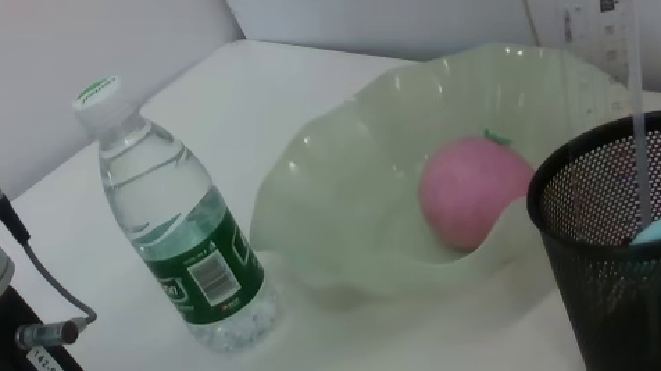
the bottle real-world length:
18cm
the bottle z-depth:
46cm
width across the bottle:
6cm
